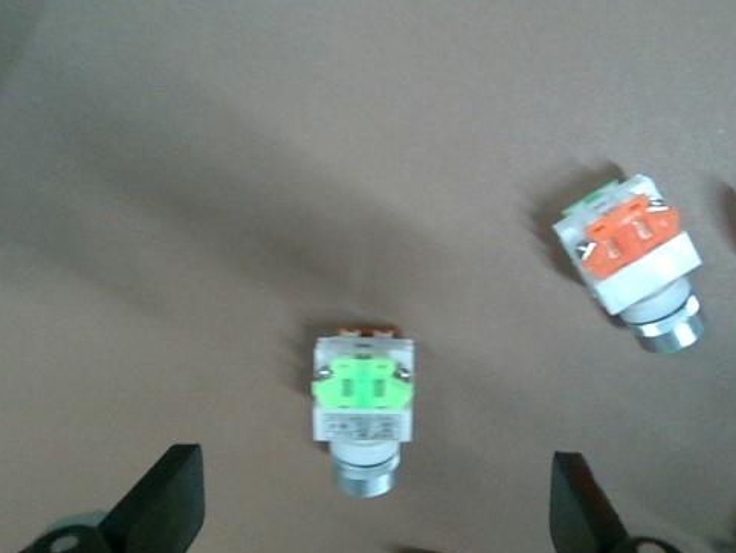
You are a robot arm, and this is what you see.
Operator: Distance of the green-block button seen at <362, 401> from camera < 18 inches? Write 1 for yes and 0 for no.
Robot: 1
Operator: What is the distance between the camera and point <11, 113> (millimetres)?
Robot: 222 millimetres.
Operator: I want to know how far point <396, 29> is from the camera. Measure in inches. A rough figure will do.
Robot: 8 inches.
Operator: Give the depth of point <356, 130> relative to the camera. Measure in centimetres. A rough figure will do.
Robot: 22 centimetres.
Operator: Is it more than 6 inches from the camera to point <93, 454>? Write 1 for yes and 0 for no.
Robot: 1
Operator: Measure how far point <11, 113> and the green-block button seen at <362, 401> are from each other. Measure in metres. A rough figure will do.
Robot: 0.16 metres.
